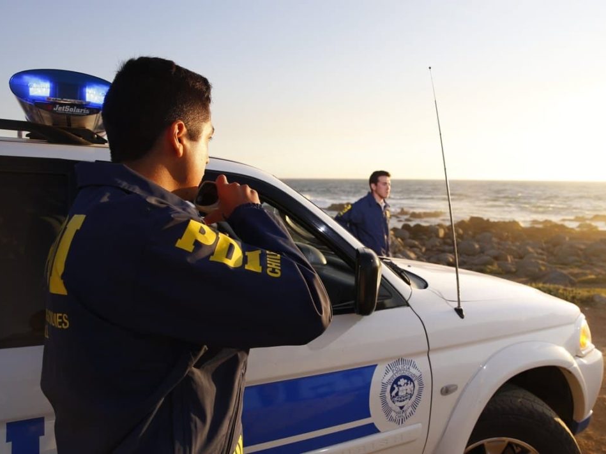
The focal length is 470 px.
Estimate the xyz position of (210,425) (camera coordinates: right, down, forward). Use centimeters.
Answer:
(-22, 47, 113)

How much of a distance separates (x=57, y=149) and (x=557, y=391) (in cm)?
272

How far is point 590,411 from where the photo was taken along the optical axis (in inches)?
104

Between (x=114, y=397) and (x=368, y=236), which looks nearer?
(x=114, y=397)

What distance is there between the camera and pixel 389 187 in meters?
6.52

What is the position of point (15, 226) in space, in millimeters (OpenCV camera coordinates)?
(-969, -1, 1620)

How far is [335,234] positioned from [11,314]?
3.92ft

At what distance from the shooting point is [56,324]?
1.05 meters

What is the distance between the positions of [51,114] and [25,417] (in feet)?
3.43

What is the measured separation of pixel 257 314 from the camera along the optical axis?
103cm

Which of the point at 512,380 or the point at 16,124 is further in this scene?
the point at 512,380

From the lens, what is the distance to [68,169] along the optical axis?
1.66 m

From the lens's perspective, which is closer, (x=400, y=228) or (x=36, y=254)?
(x=36, y=254)

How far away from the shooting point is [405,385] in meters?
1.99

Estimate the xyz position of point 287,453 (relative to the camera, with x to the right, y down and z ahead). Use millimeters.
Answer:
(-57, 846, 1764)

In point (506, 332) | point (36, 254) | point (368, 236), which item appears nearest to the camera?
point (36, 254)

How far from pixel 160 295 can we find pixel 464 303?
1.70 meters

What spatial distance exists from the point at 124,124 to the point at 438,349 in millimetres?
1605

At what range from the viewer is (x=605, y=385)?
433 centimetres

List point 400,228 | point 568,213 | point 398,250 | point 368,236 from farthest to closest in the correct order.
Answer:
1. point 568,213
2. point 400,228
3. point 398,250
4. point 368,236

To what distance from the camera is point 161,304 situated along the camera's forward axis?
995 millimetres

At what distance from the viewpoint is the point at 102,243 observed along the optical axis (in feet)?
3.21

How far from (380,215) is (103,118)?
5.31m
